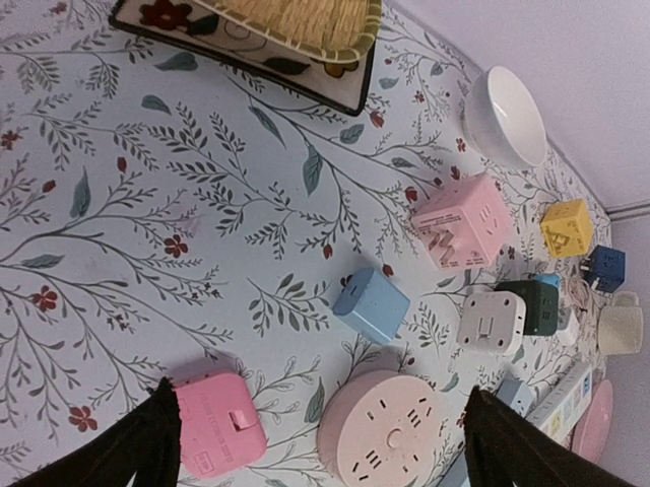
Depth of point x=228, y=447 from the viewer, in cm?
18 cm
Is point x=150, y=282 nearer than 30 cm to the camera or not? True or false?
True
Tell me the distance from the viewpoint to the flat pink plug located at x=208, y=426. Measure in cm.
18 cm
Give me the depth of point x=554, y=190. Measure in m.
0.46 m
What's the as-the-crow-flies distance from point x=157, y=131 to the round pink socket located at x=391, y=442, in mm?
273 mm
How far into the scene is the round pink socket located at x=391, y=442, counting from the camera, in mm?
221 mm
